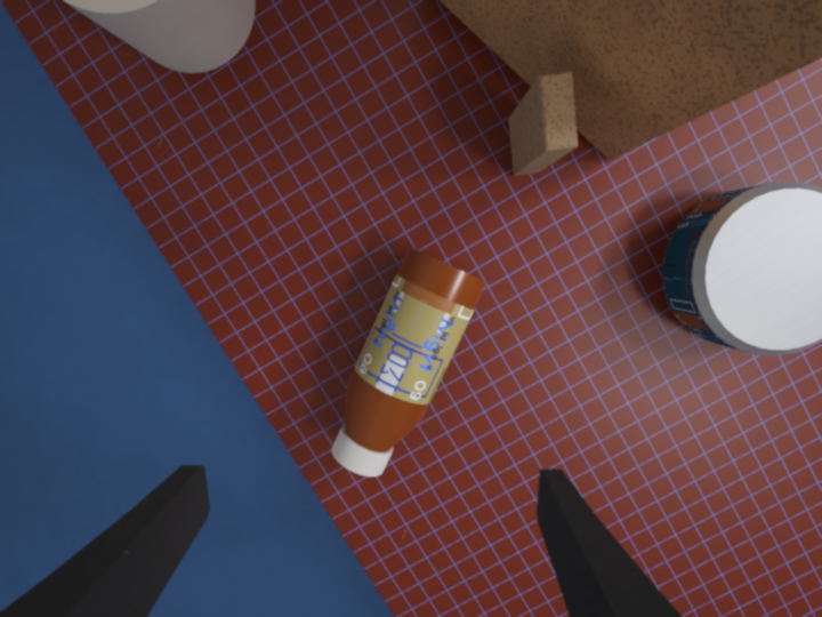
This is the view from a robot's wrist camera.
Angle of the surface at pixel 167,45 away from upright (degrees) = 3
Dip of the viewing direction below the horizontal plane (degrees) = 83
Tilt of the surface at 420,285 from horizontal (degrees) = 26
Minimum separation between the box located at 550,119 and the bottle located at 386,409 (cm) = 5.9
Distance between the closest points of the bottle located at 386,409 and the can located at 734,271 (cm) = 9.9
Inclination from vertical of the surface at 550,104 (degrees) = 90
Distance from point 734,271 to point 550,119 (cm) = 11.9
